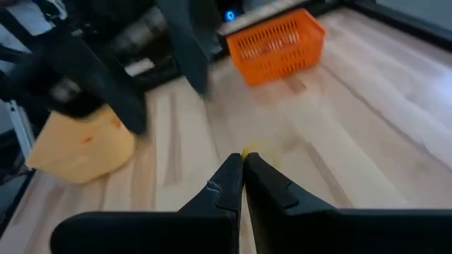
Q1. will need to grip the orange basket, how wide is it
Tell me briefly.
A1. Somewhere near 14.9 cm.

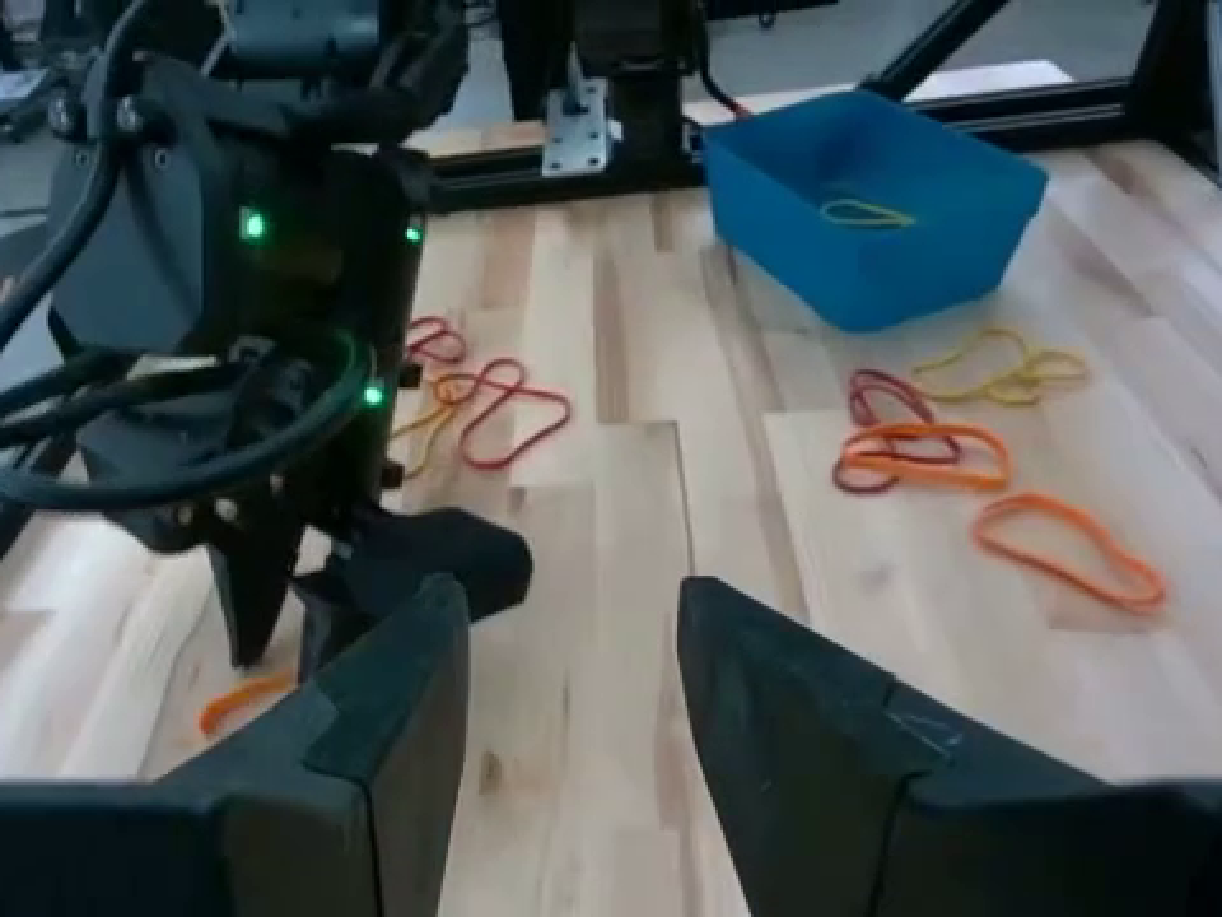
Q2. will need to grip the blue basket seen at 841,149, how wide is it
Tell me briefly.
A2. Somewhere near 19.4 cm.

